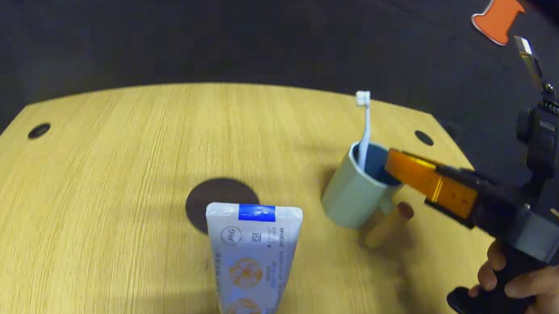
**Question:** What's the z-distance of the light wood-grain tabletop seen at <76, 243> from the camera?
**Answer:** around 0.255 meters

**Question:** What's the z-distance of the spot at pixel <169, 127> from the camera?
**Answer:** around 0.484 meters

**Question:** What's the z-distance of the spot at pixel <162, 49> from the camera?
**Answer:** around 0.553 meters

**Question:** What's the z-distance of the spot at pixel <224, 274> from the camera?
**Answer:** around 0.090 meters

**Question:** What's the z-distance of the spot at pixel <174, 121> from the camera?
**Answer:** around 0.501 meters

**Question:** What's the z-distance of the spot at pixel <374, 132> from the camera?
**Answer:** around 0.632 meters

